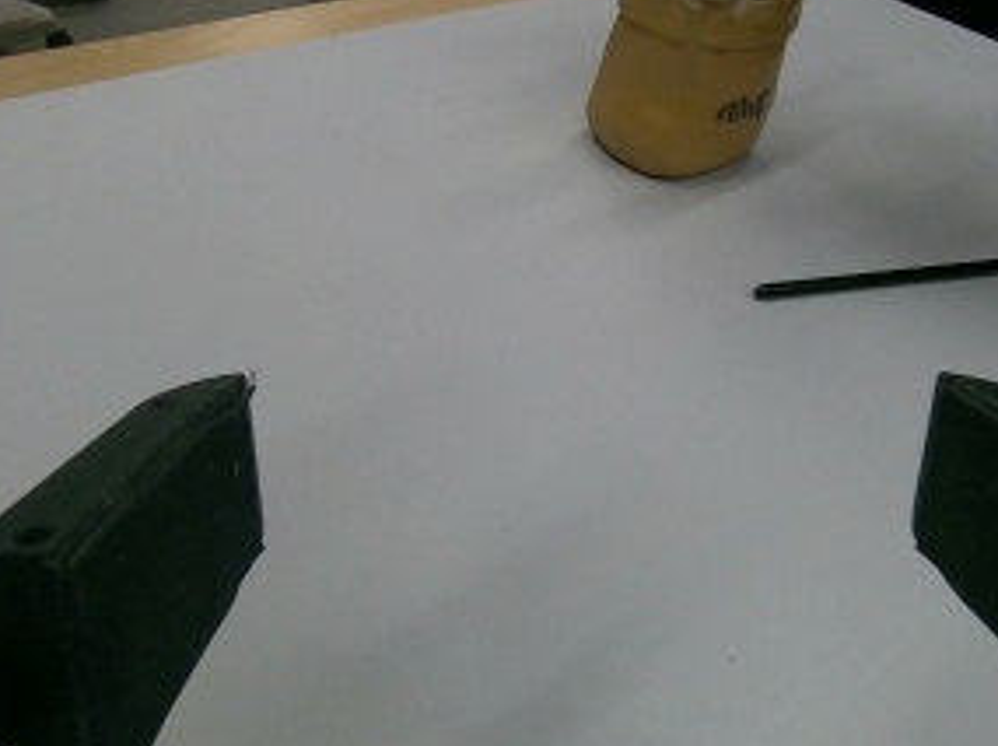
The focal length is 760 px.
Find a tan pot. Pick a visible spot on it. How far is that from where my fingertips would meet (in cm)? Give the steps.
Where the fingertips would meet: at (574, 414), depth ≈ 11.4 cm
Tan pot: at (691, 64), depth ≈ 30.6 cm
Ahead = object depth − fingertip depth = 30.6 − 11.4 = 19.2 cm
Right of the fingertips ≈ 6.4 cm
Down from the fingertips ≈ -12.8 cm
Total distance = √(ahead² + right² + down²) = √(19.2² + 6.4² + (-12.8)²) = 23.9 cm
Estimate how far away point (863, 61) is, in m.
0.462
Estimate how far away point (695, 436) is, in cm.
23.6
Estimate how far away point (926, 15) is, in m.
0.531
